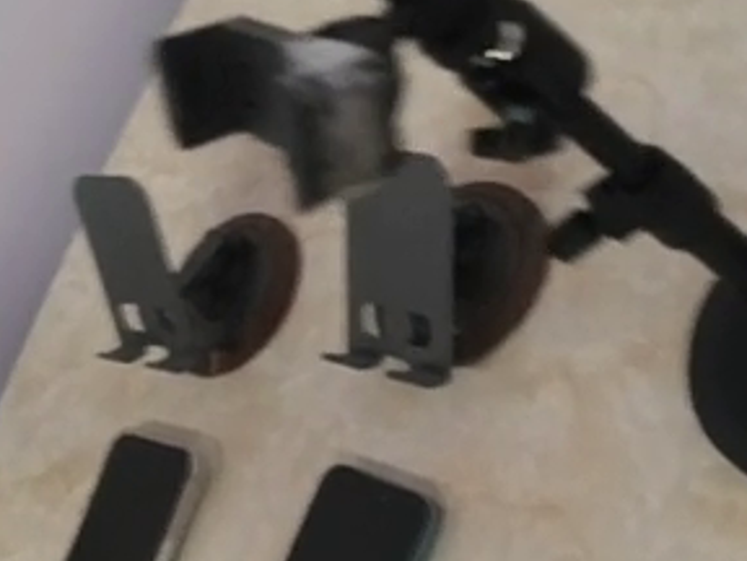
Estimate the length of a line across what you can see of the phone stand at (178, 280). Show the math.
Real size ≈ 10.1 cm
Edges: (97, 264), (290, 303)
Apparent size = √((290 − 97)² + (303 − 264)²) = 197 px
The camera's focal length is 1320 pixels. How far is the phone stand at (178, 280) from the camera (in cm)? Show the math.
Distance from the camera = focal length × real size / apparent size = 1320 × 10.1 / 197 = 67.7 cm
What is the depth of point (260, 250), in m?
0.683
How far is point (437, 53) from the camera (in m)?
0.315
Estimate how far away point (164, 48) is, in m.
0.301
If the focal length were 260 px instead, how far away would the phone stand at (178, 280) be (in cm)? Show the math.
Distance from the camera = focal length × real size / apparent size = 260 × 10.1 / 197 = 13.3 cm
